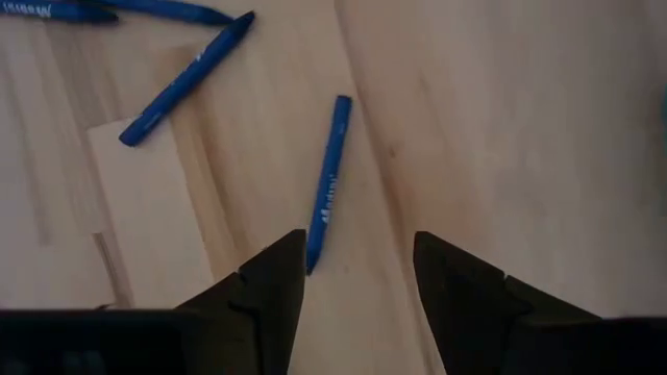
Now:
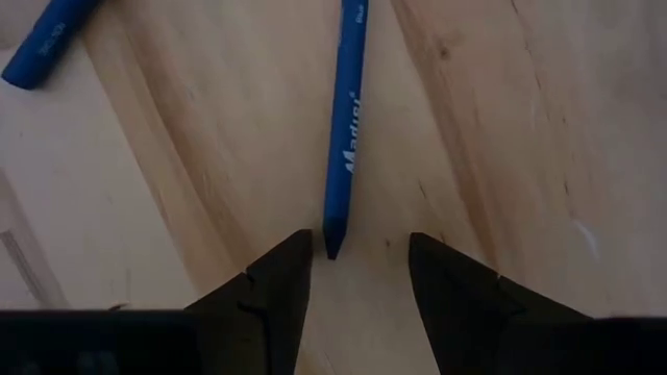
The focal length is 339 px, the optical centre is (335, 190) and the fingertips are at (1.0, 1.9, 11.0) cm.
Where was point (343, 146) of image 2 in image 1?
[321, 206]
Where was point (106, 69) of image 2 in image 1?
[180, 137]
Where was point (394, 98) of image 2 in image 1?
[358, 179]
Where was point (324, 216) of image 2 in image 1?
[307, 246]
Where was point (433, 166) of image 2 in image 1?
[379, 224]
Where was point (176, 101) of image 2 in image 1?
[221, 163]
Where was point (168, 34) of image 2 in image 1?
[222, 121]
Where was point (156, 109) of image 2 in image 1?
[208, 167]
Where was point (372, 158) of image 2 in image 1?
[341, 216]
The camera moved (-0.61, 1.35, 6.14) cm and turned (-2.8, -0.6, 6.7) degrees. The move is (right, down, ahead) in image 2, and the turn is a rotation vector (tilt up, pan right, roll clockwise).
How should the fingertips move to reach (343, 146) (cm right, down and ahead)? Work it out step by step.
Same point in image 1: (321, 206)
Lens distortion: small
Without the rotation = (321, 206) rotated by (2.8, 0.6, -6.7) degrees = (326, 191)
Shift in y = 191 - 146 = 45 px
Pixels from centre = 191 - 190 = 1 px
Depth = (focal length * move down - pixels from centre * move ahead) / shift = (339 * 1.35 - 1 * 6.14) / 45 = (457.65 - 6.14) / 45 = 451.51 / 45 = 10.0 cm
Right of the camera = (x - centre x) * depth / focal length = (343 - 335) * 10.0 / 339 = 0.2 cm
Down from the camera = (y - centre y) * depth / focal length = (146 - 190) * 10.0 / 339 = -1.3 cm
From the fingertips = (right, down, depth) - fingertips = (0.2, -1.3, 10.0) - (1.0, 1.9, 11.0) = (-0.8, -3.2, -1.0) cm
Is that point where the fingertips would close? no
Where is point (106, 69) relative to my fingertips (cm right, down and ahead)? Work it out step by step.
Same point in image 1: (180, 137)
Lens distortion: small
Without the rotation = (180, 137) rotated by (2.8, 0.6, -6.7) degrees = (177, 139)
Shift in x = 177 - 106 = 71 px
Pixels from centre = 177 - 335 = -158 px
Depth = (focal length * move right - pixels from centre * move ahead) / shift = (339 * (-0.61) - (-158) * 6.14) / 71 = (-206.79 - (-970.12)) / 71 = 763.33 / 71 = 10.8 cm
Right of the camera = (x - centre x) * depth / focal length = (106 - 335) * 10.8 / 339 = -7.3 cm
Down from the camera = (y - centre y) * depth / focal length = (69 - 190) * 10.8 / 339 = -3.9 cm
From the fingertips = (right, down, depth) - fingertips = (-7.3, -3.9, 10.8) - (1.0, 1.9, 11.0) = (-8.3, -5.8, -0.2) cm
Is that point where the fingertips would close? no
